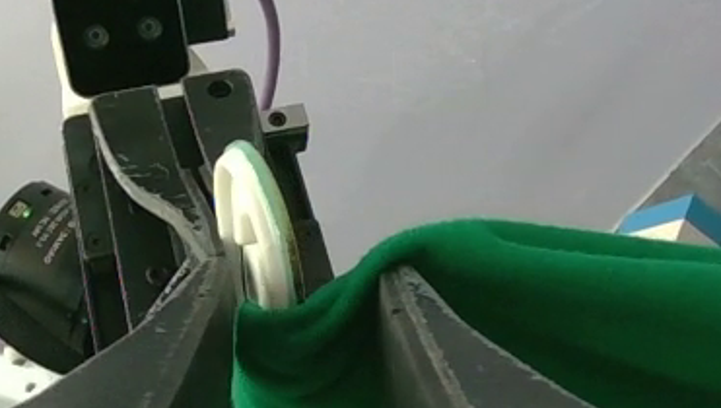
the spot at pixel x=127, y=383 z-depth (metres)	0.09
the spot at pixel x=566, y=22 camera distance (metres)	0.67
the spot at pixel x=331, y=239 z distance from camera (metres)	0.76
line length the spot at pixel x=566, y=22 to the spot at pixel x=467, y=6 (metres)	0.08
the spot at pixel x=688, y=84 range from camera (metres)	0.69
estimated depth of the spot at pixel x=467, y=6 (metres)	0.67
